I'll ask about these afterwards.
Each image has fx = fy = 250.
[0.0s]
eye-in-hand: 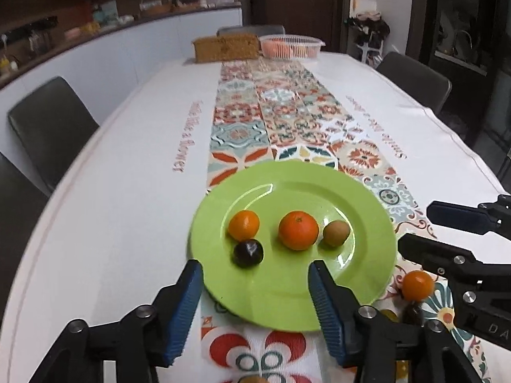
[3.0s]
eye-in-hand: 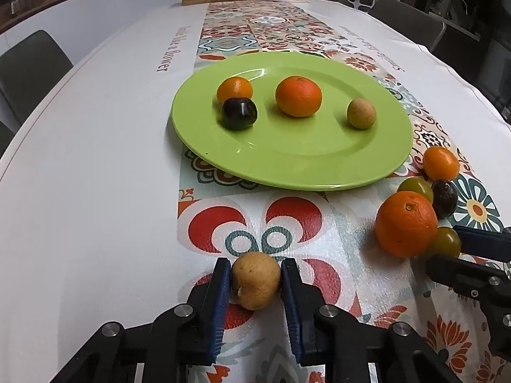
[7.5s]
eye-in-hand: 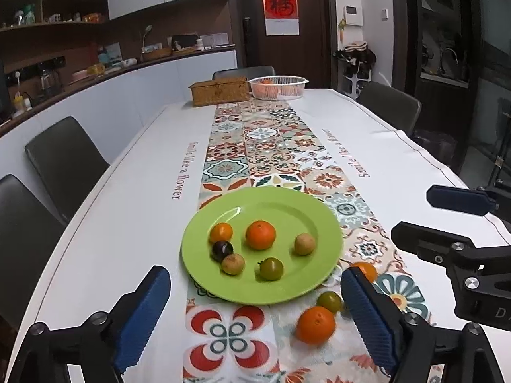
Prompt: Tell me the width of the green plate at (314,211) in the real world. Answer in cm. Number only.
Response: 21.5

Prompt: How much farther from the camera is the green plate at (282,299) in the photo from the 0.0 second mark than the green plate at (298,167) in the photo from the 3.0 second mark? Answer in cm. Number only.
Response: 4.8

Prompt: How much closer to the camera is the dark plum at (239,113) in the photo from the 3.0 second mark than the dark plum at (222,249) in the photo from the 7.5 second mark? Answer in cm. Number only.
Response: 12.6

